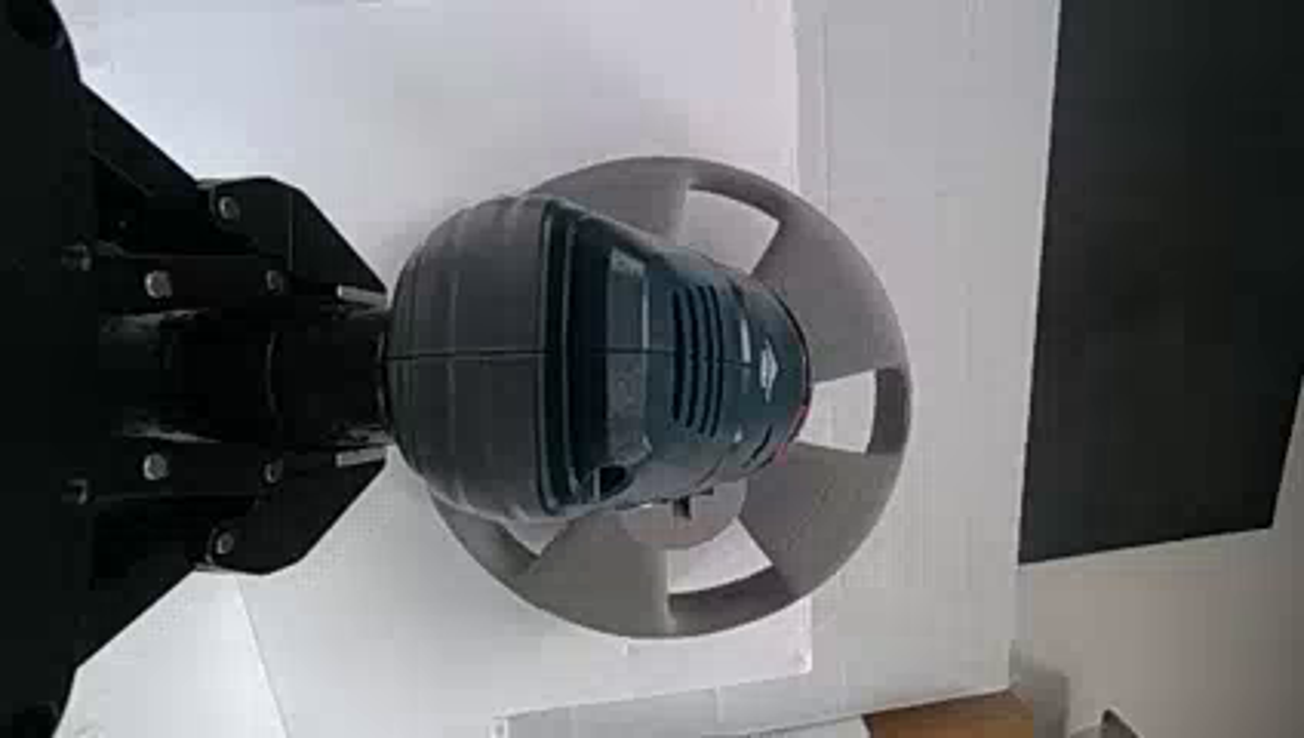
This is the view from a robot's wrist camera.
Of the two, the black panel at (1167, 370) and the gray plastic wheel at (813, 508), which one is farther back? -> the black panel
